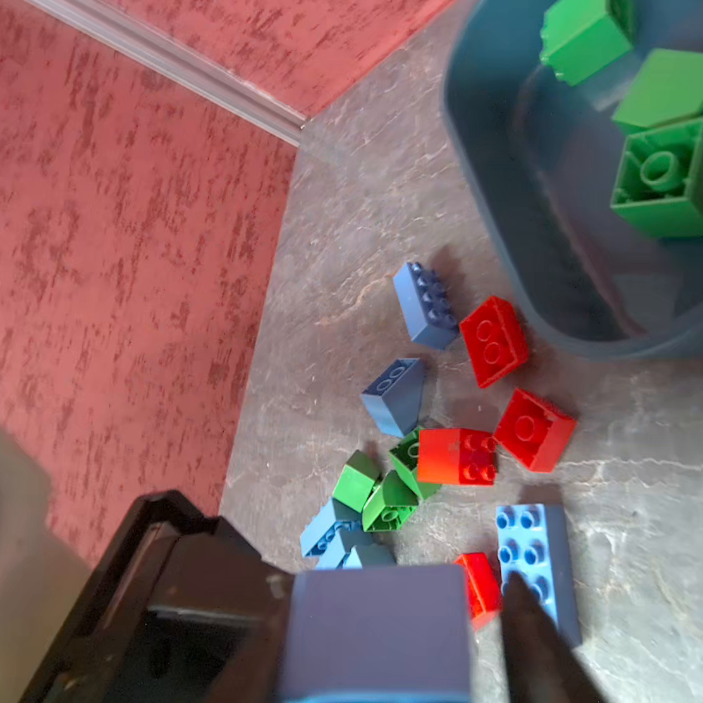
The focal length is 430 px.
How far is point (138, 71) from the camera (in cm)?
62.3
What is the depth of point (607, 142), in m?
0.25
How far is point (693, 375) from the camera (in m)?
0.20
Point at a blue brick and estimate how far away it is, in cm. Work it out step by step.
Pixel: (430, 318)
Edges: (407, 263), (442, 349)
Apparent size = √((442 - 407)² + (349 - 263)²) = 93 px
Actual size ≈ 7.0 cm
Depth = focal length · actual size / apparent size = 430 · 7.0 / 93 = 32.4 cm
